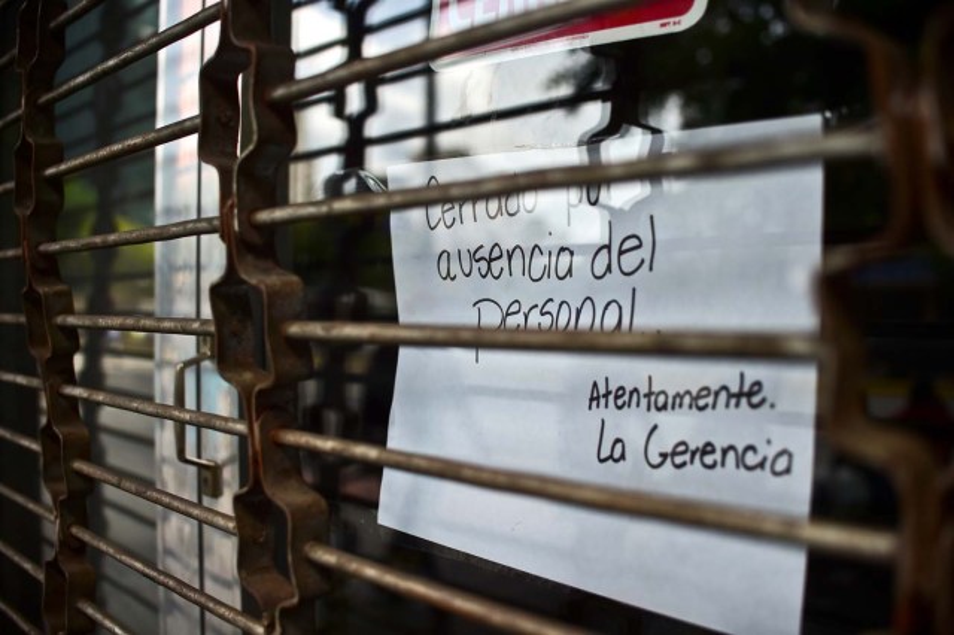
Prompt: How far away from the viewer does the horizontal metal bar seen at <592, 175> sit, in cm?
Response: Close to 47 cm.

